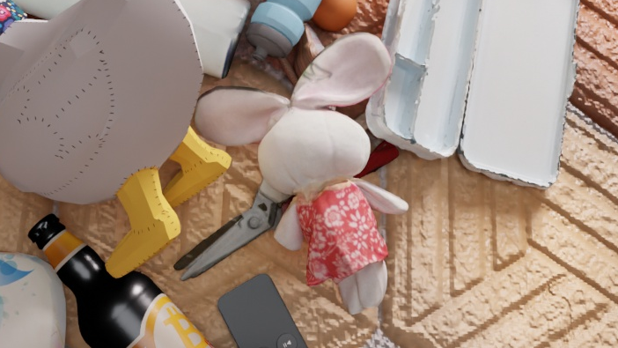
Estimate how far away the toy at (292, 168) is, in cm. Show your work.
Edges: (352, 33), (352, 314)
Physical span ≈ 20.4 cm
Span in the image = 314 − 33 = 281 px
Focal length ≈ 810 px
Depth = focal length × physical span / span in the image = 810 × 20.4 / 281 = 58.8 cm
